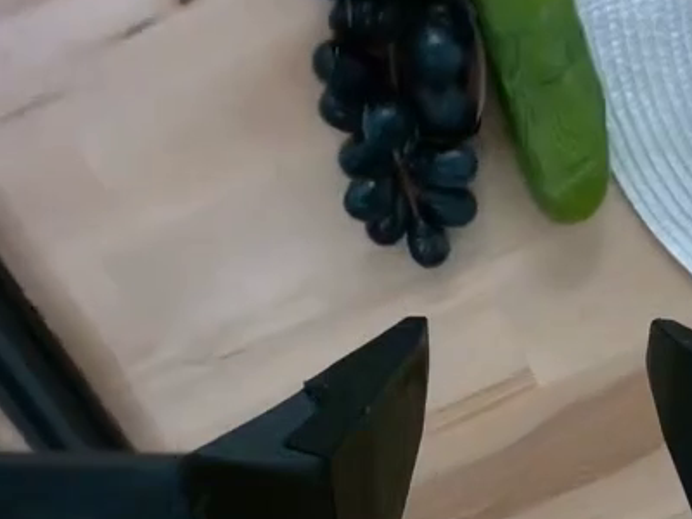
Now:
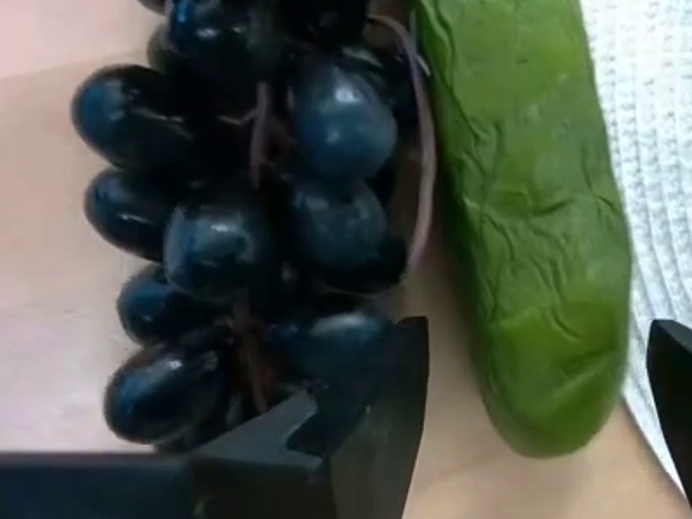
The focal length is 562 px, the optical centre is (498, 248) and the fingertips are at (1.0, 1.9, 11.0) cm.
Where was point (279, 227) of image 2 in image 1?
[412, 109]
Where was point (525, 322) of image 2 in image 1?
[543, 145]
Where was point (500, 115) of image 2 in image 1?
[516, 31]
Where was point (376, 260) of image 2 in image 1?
[461, 120]
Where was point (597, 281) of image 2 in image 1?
[581, 119]
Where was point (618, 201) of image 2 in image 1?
[593, 70]
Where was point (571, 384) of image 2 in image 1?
[573, 178]
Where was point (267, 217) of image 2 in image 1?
[405, 105]
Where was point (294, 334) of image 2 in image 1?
[426, 163]
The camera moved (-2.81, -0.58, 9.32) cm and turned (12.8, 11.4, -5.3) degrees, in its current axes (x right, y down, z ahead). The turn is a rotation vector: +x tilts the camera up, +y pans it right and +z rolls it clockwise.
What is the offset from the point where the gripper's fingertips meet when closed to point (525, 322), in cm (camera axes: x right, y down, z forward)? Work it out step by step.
Same point in image 1: (543, 145)
Lens distortion: small
Corrected for the turn = (543, 145) rotated by (-12.8, -11.4, 5.3) degrees = (434, 271)
Disparity in x = 434 − 525 = -91 px
Pixels from centre = 434 − 498 = -64 px
Depth = (focal length × move right − pixels from centre × move ahead) ÷ disparity = (562 × (-2.81) − (-64) × 9.32) ÷ (-91) = (-1579.22 − (-596.48)) ÷ (-91) = -982.74 ÷ (-91) = 10.8 cm
Right of the camera = (x − centre x) × depth ÷ focal length = (525 − 498) × 10.8 ÷ 562 = 0.5 cm
Down from the camera = (y − centre y) × depth ÷ focal length = (322 − 248) × 10.8 ÷ 562 = 1.4 cm
Offset = (right, down, depth) − fingertips = (0.5, 1.4, 10.8) − (1.0, 1.9, 11.0) = (-0.5, -0.5, -0.2) cm
Is that point where the fingertips would close? yes
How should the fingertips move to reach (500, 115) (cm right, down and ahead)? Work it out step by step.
Same point in image 1: (516, 31)
Lens distortion: small
Corrected for the turn = (516, 31) rotated by (-12.8, -11.4, 5.3) degrees = (419, 162)
Disparity in x = 419 − 500 = -81 px
Pixels from centre = 419 − 498 = -79 px
Depth = (focal length × move right − pixels from centre × move ahead) ÷ disparity = (562 × (-2.81) − (-79) × 9.32) ÷ (-81) = (-1579.22 − (-736.28)) ÷ (-81) = -842.94 ÷ (-81) = 10.4 cm
Right of the camera = (x − centre x) × depth ÷ focal length = (500 − 498) × 10.4 ÷ 562 = 0.0 cm
Down from the camera = (y − centre y) × depth ÷ focal length = (115 − 248) × 10.4 ÷ 562 = -2.5 cm
Offset = (right, down, depth) − fingertips = (0.0, -2.5, 10.4) − (1.0, 1.9, 11.0) = (-1.0, -4.4, -0.6) cm
Is that point where the fingertips would close? no
